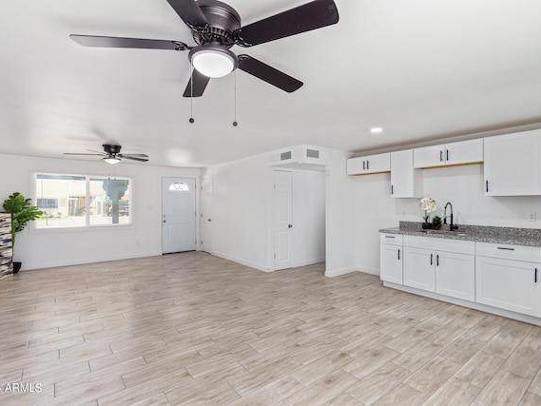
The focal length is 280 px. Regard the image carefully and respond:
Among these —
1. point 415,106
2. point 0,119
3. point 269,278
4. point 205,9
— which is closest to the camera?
point 205,9

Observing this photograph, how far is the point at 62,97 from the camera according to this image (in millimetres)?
2777

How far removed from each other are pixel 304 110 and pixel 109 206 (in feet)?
20.5

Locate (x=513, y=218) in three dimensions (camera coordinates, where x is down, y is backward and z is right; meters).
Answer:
(0.21, -3.75, 3.34)

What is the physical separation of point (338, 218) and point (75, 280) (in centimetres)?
512

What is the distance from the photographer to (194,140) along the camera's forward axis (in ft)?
15.3

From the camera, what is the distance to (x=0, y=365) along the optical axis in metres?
2.60

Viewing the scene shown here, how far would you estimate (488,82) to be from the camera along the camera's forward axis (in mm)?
2370

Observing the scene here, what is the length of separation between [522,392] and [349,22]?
2.92 metres

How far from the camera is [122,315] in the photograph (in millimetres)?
3726

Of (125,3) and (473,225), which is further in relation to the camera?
(473,225)

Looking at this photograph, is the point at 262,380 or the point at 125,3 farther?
the point at 262,380

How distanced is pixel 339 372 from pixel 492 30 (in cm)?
270

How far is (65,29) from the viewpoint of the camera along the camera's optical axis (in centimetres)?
171

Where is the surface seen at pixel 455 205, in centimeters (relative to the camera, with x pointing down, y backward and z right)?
(5, -432, 291)

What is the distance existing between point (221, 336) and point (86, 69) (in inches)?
109

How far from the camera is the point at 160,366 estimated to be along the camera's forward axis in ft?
8.36

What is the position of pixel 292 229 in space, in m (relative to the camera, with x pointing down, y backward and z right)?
(0.58, -6.15, 0.49)

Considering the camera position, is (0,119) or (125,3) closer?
(125,3)

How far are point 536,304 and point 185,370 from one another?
3825mm

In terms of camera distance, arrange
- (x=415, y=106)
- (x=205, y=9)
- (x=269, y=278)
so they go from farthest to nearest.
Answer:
(x=269, y=278)
(x=415, y=106)
(x=205, y=9)

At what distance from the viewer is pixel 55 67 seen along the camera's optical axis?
7.13 ft

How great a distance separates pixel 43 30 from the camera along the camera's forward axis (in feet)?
5.65
